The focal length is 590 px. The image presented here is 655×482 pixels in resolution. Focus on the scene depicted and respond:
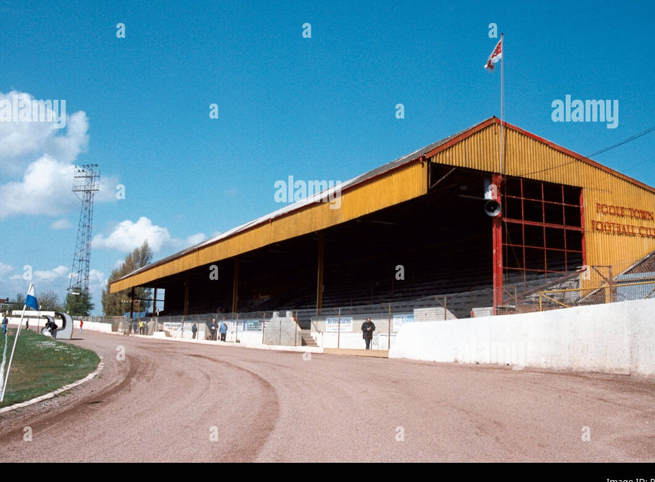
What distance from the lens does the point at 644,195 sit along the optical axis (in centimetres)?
3137

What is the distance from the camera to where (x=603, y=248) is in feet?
95.1

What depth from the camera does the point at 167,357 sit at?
77.9 ft

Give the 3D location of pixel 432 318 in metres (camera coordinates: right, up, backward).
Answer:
(4.32, -3.21, -24.80)

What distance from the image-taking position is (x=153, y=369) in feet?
59.3

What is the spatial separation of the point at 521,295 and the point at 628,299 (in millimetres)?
6216

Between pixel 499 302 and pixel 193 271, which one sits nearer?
pixel 499 302

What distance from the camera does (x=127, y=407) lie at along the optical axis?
404 inches

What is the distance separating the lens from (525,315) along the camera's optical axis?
16853 mm

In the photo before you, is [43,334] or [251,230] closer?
[251,230]

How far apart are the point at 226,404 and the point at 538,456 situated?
5.52 meters

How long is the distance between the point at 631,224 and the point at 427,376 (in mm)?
20592

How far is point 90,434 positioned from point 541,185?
2628cm

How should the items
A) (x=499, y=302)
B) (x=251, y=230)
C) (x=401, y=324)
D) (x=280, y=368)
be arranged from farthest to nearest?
(x=251, y=230)
(x=401, y=324)
(x=499, y=302)
(x=280, y=368)

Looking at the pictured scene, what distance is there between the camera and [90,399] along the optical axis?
1144 centimetres

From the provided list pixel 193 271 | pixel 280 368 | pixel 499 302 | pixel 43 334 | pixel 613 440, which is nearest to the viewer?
pixel 613 440

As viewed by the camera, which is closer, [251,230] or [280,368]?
[280,368]

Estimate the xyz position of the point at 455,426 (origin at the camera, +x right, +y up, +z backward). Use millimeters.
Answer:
(1753, -2542, -8262)

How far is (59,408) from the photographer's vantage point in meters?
10.1

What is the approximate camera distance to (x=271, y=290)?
5598cm

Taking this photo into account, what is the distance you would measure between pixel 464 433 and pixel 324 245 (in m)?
35.2

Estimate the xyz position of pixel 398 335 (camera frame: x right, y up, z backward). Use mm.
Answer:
(2883, -3835, -24330)
